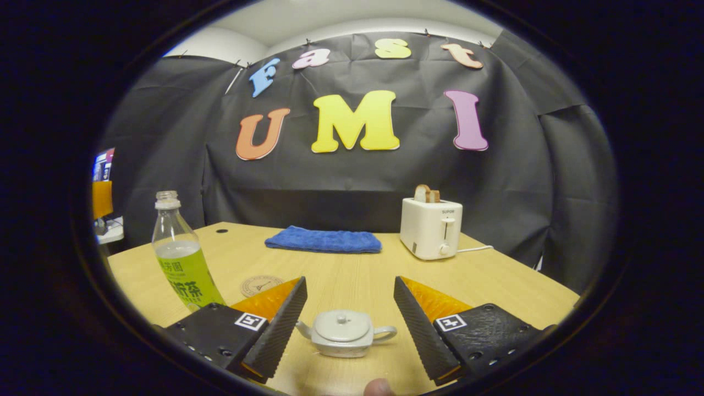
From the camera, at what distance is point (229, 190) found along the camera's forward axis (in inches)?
29.93

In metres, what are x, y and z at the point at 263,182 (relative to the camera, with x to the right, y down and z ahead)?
(-0.409, -0.104, 0.716)

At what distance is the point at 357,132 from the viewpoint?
25.35 inches

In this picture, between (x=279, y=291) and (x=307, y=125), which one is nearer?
(x=279, y=291)

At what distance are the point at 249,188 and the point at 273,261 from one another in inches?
20.26

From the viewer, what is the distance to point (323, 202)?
67.9cm

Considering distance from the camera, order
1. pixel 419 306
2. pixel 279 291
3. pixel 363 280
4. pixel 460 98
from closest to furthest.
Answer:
1. pixel 419 306
2. pixel 279 291
3. pixel 363 280
4. pixel 460 98

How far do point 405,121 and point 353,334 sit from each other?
716 millimetres

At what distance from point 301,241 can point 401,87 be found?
80.2cm

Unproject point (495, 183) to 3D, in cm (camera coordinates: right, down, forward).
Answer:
(56.2, -8.9, 52.6)

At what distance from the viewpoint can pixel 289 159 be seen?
69.5 cm

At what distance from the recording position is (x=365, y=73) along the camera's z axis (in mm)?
620

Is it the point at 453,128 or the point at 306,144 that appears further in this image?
the point at 306,144

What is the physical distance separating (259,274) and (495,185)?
2.753 feet

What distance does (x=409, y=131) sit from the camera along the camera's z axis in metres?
0.60

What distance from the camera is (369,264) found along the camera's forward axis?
406 mm

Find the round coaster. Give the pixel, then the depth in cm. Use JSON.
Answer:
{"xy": [261, 285], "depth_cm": 26.9}

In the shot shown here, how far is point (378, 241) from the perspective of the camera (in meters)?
0.52

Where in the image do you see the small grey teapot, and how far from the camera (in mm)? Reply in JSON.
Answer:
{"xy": [345, 333], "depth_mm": 116}
